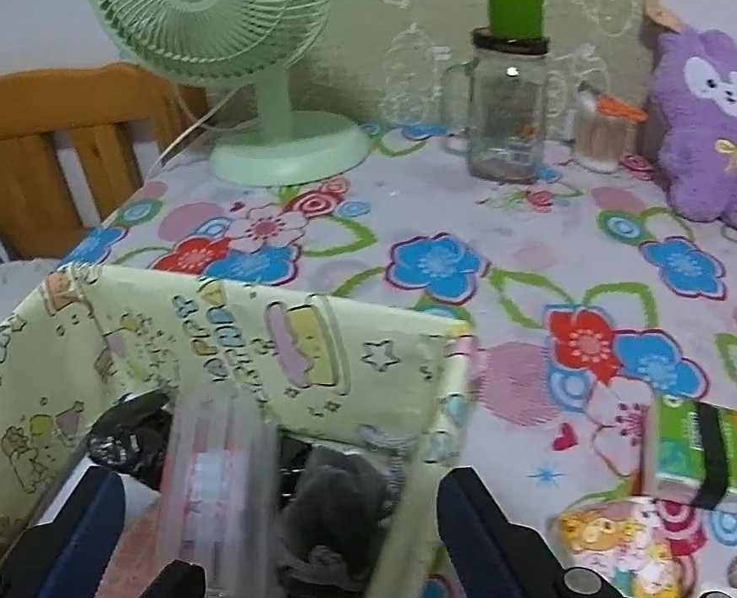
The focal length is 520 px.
The distance between the lens and the yellow cartoon packet at column 623, row 548 is 18.6cm.
The camera is separated from point column 583, row 399 by 28.2cm.
The green tissue pack at column 699, row 451 appears at a camera distance of 22.1cm.
Between point column 558, row 197 and point column 636, row 507, the one that comes first in depth is point column 636, row 507.
Point column 510, row 24 and point column 267, row 319 differ in depth, and the closer of them is point column 267, row 319.
Along the camera's viewing axis, point column 501, row 365 is 30.4cm out.
The range from the camera to point column 461, row 223 is 43.0cm.
